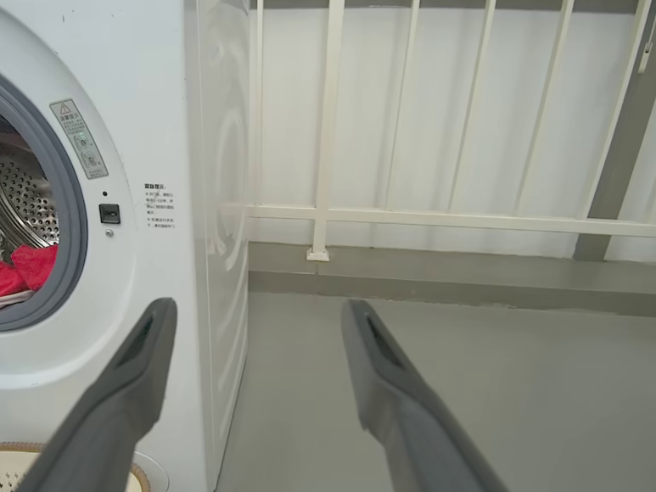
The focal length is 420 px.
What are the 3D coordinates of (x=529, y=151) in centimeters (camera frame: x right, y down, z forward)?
(55.6, -26.7, 129.0)

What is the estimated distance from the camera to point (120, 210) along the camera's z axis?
0.41m

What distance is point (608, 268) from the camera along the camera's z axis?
4.573 feet

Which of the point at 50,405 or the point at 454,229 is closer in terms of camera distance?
the point at 50,405

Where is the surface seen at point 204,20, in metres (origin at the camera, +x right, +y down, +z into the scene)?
(-0.121, -0.225, 0.394)

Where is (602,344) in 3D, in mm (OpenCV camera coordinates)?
(625, 230, 1090)

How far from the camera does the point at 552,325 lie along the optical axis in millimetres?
1163

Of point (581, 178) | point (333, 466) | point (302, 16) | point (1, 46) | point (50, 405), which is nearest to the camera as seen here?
point (1, 46)

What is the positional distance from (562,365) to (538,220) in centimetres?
49.2

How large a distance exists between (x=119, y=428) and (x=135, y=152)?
36.7 cm

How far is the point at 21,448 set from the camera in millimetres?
478

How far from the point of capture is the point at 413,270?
4.209 ft

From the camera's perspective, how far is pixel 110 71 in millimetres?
345

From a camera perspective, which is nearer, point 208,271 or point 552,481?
point 208,271

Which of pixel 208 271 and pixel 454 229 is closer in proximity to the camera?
pixel 208 271

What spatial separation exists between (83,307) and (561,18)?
4.345 ft

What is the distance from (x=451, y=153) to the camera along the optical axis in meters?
1.30

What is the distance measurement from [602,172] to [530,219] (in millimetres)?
256

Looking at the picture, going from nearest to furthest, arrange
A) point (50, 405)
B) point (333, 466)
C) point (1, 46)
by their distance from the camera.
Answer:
point (1, 46) → point (50, 405) → point (333, 466)

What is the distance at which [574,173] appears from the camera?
1.38 metres

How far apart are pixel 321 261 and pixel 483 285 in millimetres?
446

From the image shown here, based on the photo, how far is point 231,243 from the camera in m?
0.61

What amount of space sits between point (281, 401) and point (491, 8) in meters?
1.09
